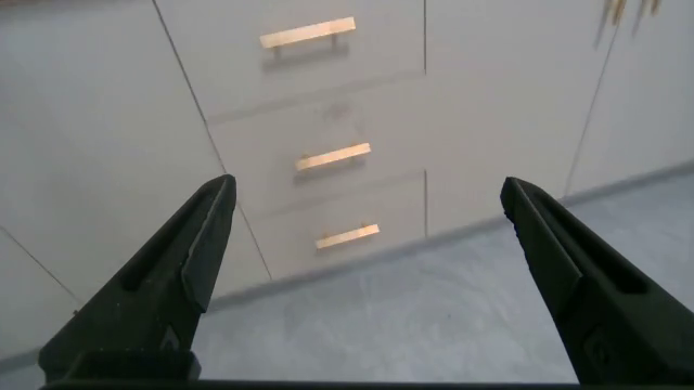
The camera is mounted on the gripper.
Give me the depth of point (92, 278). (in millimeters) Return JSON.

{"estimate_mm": 713}

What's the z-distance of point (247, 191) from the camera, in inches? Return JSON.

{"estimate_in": 27.5}

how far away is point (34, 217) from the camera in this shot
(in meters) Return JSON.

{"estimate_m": 0.589}

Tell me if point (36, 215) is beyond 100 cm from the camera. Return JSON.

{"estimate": false}

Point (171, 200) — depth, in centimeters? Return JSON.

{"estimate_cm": 63.4}

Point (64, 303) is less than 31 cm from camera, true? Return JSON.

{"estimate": false}

